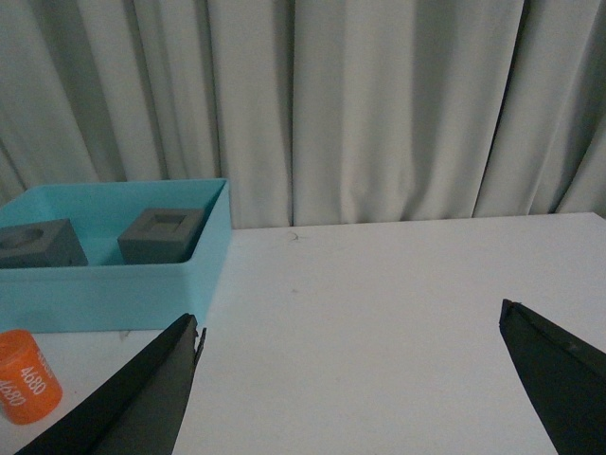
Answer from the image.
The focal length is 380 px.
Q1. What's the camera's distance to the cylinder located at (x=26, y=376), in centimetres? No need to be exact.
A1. 34 centimetres

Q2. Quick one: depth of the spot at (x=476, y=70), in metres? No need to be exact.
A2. 0.52 metres

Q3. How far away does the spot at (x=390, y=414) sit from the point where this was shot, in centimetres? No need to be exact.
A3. 36 centimetres

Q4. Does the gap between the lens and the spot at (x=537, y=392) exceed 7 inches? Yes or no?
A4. no

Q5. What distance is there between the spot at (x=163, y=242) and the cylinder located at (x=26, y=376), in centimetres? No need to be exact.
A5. 20 centimetres

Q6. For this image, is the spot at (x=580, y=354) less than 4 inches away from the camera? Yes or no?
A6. yes

